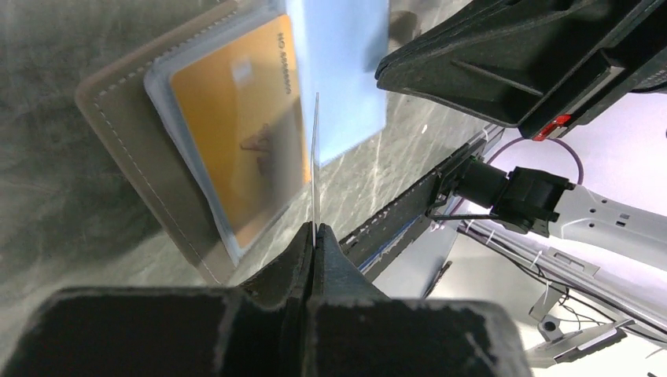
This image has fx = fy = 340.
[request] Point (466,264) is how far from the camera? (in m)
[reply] 1.069m
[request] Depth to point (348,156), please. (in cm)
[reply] 23.8cm
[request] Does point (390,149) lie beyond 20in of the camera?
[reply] no
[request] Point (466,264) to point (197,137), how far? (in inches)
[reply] 43.1in
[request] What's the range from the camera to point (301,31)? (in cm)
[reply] 13.5cm
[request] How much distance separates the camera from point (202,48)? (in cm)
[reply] 10.0cm
